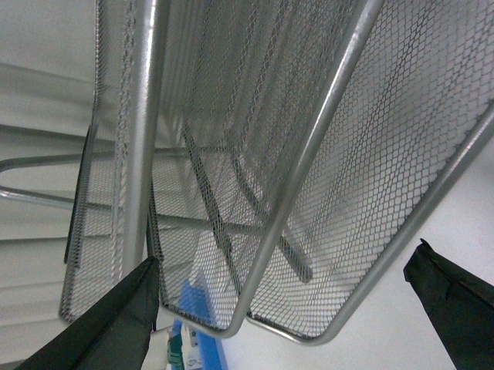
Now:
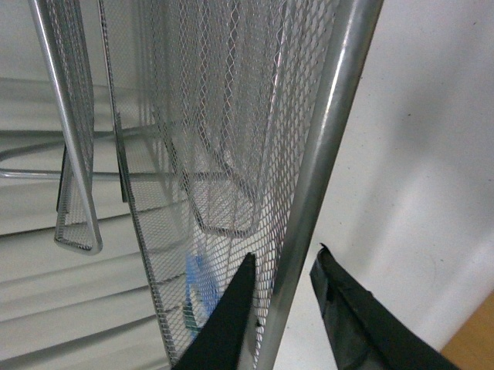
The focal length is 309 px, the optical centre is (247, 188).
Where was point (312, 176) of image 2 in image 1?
moved
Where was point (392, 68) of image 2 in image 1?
out of view
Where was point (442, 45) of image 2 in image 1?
out of view
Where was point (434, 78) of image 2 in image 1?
out of view
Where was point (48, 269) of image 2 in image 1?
[26, 279]
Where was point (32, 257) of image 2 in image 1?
[10, 264]
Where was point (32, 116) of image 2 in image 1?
[43, 111]
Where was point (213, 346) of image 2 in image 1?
on the gripper
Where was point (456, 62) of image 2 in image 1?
out of view
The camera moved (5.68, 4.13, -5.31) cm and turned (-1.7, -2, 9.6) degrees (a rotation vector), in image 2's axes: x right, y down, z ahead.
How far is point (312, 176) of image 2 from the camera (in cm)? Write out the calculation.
Same point in image 1: it moved, so can't triangulate
Depth by eye: about 7.5 cm
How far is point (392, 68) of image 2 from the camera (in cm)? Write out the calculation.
Same point in image 1: out of view, so can't triangulate
Depth by eye: about 17.8 cm
